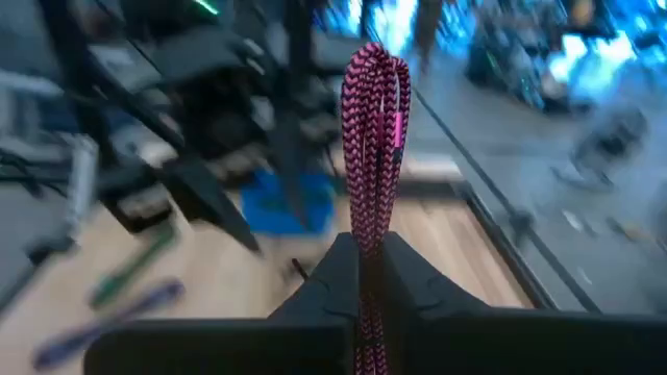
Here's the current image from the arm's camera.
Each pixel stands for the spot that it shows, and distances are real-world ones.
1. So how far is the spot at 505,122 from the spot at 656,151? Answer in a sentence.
The spot at 505,122 and the spot at 656,151 sit about 1.40 meters from each other.
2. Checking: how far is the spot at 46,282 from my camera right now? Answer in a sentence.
Relative to the camera, the spot at 46,282 sits at a depth of 0.46 meters.
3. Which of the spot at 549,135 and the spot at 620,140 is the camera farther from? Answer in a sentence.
For the spot at 549,135 versus the spot at 620,140, the deeper object is the spot at 549,135.
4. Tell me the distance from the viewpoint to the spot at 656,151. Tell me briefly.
The depth of the spot at 656,151 is 3.32 meters.
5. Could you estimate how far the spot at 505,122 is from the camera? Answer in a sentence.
The camera sees the spot at 505,122 at a depth of 3.69 meters.
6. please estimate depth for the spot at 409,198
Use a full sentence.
The camera's distance to the spot at 409,198 comes out to 0.72 meters.
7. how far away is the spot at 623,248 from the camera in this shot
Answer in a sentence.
Relative to the camera, the spot at 623,248 sits at a depth of 2.05 meters.
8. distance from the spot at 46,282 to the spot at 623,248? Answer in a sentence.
distance from the spot at 46,282 to the spot at 623,248 is roughly 2.72 meters
